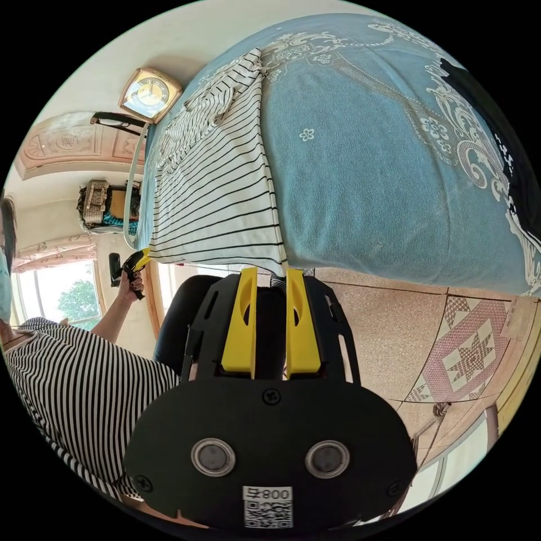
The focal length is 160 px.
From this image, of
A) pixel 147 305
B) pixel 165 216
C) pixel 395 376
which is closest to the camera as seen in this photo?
pixel 165 216

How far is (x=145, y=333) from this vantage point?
94.36 inches

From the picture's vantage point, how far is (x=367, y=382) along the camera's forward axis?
2.031 feet

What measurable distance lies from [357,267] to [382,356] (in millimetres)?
705

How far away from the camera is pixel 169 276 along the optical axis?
200.4 cm

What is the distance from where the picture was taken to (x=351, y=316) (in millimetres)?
650

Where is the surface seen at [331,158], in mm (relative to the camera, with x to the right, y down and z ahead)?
(67, -132, 144)

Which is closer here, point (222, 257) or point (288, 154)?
point (288, 154)

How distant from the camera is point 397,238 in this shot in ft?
0.392

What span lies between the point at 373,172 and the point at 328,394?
0.607 ft

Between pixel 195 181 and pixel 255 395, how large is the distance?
1.284ft

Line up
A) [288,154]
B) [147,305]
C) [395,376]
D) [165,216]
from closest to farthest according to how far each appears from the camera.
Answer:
1. [288,154]
2. [165,216]
3. [395,376]
4. [147,305]

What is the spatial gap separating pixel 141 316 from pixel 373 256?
350.5cm

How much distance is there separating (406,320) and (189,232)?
82.7 centimetres

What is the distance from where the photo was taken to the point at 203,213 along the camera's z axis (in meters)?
0.281

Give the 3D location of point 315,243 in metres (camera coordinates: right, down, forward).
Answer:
(0.049, -0.035, 0.172)

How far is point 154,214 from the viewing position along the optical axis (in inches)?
18.00

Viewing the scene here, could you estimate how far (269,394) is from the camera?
0.047 meters

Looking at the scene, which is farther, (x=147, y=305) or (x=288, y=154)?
(x=147, y=305)

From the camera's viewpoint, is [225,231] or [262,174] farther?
[225,231]

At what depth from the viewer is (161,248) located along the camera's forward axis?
436 millimetres

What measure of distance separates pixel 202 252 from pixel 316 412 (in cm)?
31.7

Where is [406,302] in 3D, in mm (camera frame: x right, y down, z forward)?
(551, 115, 502)
